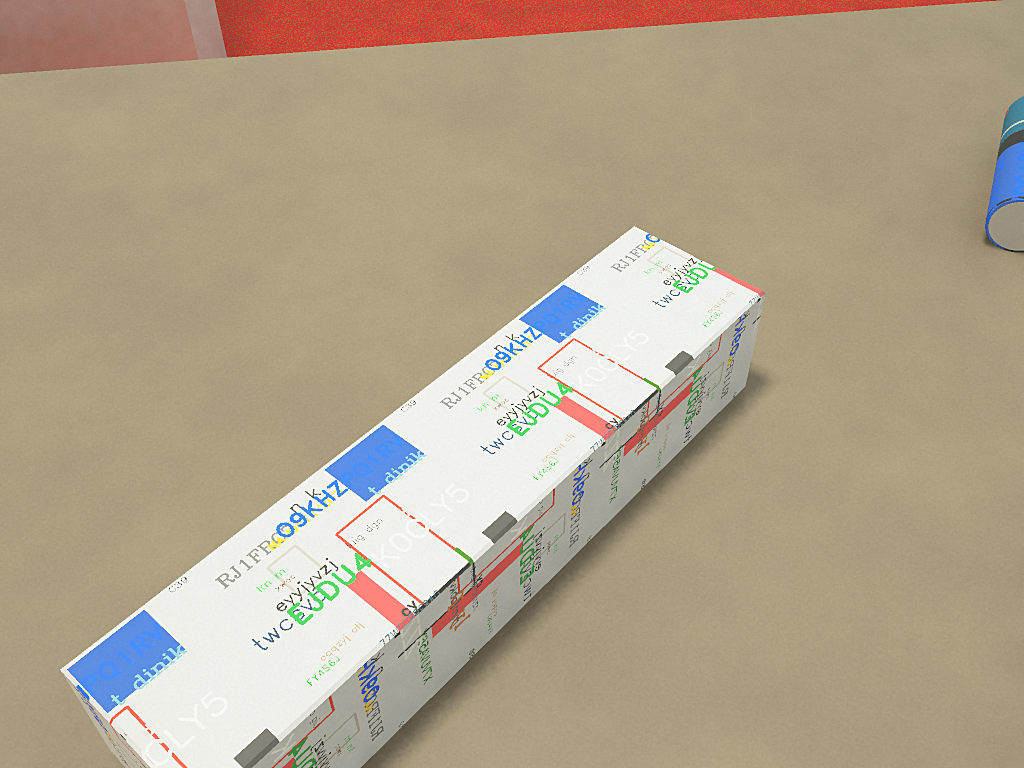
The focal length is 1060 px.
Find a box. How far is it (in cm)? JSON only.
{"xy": [426, 527], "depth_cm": 23.1}
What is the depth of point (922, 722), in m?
0.239
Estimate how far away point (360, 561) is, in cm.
22.4
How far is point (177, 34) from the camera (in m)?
1.817
